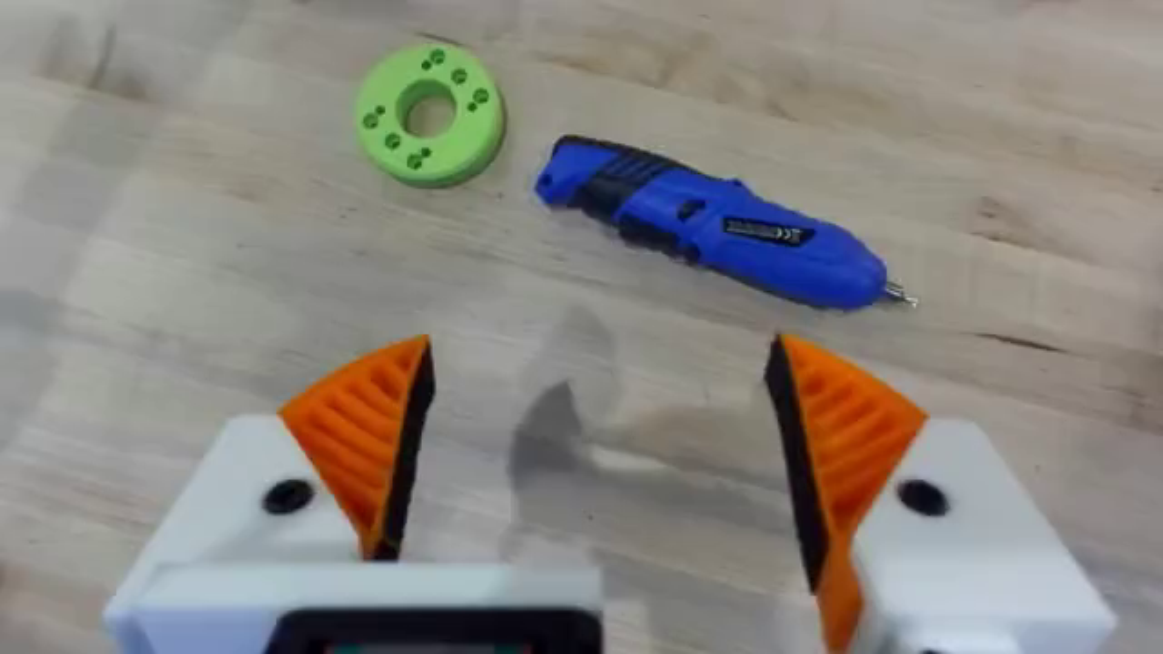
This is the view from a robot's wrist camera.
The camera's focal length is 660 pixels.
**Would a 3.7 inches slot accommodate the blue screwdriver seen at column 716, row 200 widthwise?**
yes

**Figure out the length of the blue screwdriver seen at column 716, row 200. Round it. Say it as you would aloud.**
nine inches

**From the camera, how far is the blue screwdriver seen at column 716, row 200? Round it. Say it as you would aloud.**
fifteen inches

